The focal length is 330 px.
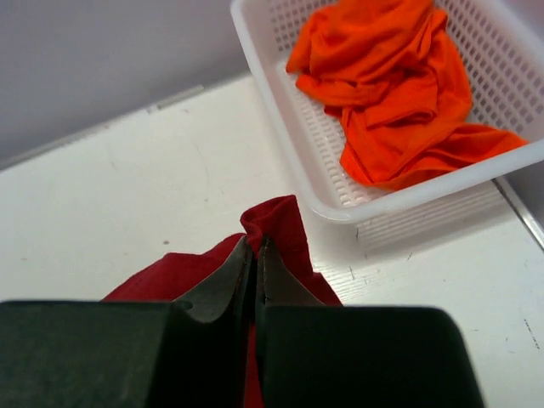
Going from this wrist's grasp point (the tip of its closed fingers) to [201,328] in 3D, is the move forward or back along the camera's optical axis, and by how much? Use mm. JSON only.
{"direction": "back", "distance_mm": 106}

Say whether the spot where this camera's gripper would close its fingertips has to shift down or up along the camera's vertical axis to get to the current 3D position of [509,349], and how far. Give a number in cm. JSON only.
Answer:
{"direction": "down", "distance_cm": 11.5}

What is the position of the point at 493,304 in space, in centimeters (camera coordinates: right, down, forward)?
(21.9, 9.5, 32.6)

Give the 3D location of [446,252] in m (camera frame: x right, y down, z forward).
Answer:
(0.186, 0.047, 0.353)

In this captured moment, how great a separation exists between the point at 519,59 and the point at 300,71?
10.15 inches

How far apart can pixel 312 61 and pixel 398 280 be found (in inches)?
11.24

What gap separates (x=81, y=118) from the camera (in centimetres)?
51.7

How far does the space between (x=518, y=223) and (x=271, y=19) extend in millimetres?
393

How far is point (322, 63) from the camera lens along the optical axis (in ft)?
1.366

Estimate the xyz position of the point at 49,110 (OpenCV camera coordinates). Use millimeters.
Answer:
(-331, -146, 489)

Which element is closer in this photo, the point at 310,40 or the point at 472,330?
the point at 472,330

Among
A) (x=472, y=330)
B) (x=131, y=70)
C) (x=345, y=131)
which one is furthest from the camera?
(x=131, y=70)

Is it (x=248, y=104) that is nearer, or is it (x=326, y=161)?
(x=326, y=161)

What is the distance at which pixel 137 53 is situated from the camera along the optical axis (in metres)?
0.455

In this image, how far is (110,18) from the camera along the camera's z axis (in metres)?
0.406

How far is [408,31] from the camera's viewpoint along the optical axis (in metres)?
0.367

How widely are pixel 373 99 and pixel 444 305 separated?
0.798 feet

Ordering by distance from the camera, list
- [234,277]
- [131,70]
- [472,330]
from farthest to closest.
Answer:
[131,70] → [472,330] → [234,277]

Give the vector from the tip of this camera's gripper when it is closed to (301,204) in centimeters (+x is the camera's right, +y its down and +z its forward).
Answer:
(4.2, -2.2, 25.6)

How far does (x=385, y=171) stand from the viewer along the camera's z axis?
373 millimetres

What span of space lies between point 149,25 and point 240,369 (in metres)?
0.474

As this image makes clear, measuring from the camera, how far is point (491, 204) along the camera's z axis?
1.194 ft

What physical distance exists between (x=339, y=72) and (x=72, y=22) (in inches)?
13.00

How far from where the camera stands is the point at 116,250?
0.427 metres

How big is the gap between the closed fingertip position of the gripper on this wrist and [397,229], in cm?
26.7

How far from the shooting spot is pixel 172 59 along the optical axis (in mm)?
479

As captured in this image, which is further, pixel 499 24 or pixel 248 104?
pixel 248 104
